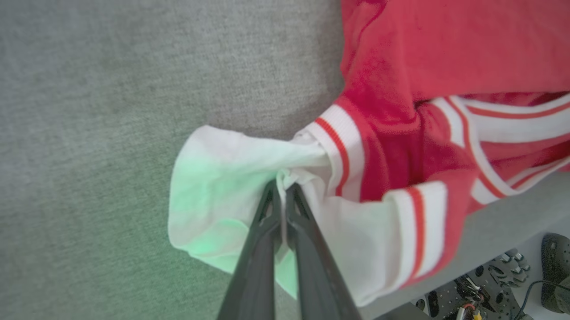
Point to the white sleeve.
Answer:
[213,177]

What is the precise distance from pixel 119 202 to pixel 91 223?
17mm

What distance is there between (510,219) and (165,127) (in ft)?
0.837

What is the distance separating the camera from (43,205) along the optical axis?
95mm

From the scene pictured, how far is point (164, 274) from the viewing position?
4.42 inches

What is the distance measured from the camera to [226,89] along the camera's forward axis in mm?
108

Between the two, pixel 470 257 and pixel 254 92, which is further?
pixel 470 257

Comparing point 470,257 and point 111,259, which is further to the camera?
point 470,257

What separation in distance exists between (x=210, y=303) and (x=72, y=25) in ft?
0.484

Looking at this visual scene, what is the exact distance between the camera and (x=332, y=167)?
0.102 m

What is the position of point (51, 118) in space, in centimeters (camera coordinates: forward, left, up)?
(8.9, 9.9, 1.5)

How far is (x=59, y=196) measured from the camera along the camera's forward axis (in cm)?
9.6

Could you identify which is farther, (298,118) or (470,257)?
(470,257)

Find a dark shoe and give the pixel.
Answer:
(555, 266)

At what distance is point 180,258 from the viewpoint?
0.370 feet

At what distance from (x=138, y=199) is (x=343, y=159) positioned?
10.0 cm

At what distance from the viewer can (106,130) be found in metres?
0.096

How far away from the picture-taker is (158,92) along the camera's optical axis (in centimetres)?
10.0

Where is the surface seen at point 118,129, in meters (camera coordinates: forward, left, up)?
(0.098, 0.075, 0.011)
